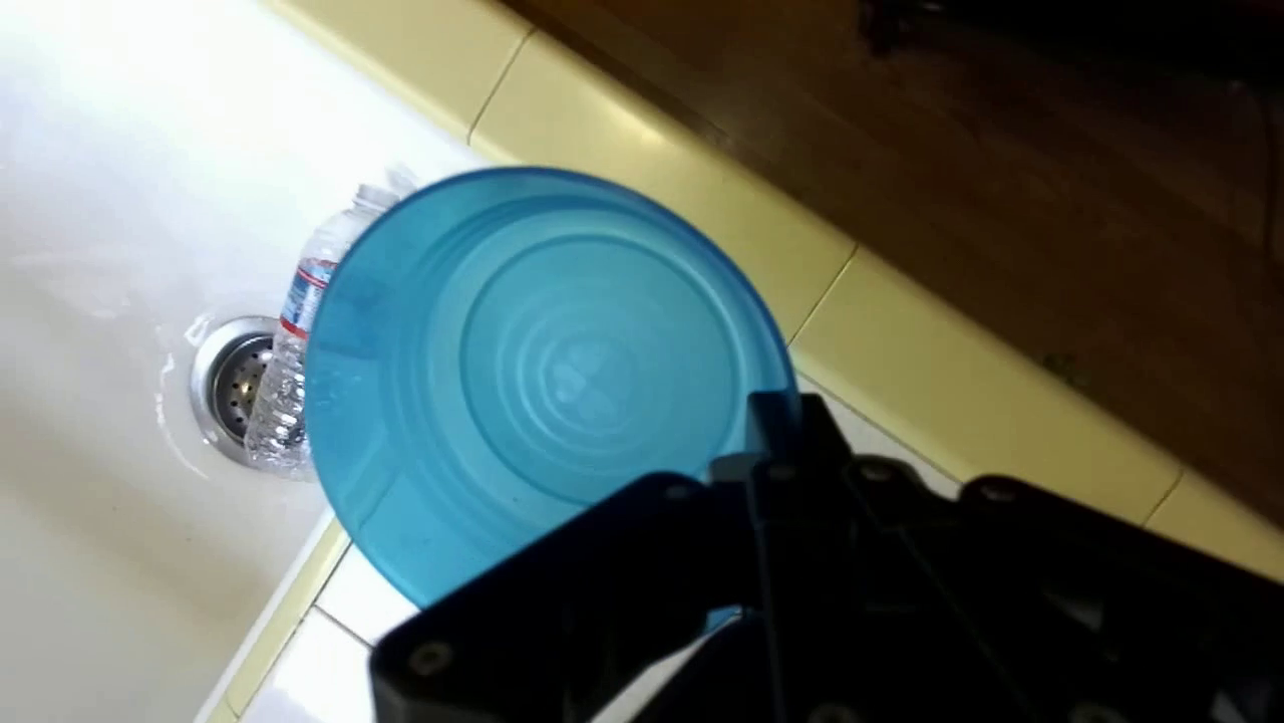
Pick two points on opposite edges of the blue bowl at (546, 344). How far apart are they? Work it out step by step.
True size ≈ 12.1 cm
Edges: (313, 450), (725, 256)
Size in pixels = sqrt((725 - 313)^2 + (450 - 256)^2) = 455 px
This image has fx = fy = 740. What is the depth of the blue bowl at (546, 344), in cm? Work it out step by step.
Distance from the camera = focal length * true size / size in pixels = 740 * 12.1 / 455 = 19.7 cm
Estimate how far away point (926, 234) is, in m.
1.118
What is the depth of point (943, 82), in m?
1.089
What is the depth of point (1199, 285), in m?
1.086
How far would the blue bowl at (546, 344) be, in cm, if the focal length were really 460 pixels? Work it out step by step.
Distance from the camera = focal length * true size / size in pixels = 460 * 12.1 / 455 = 12.2 cm
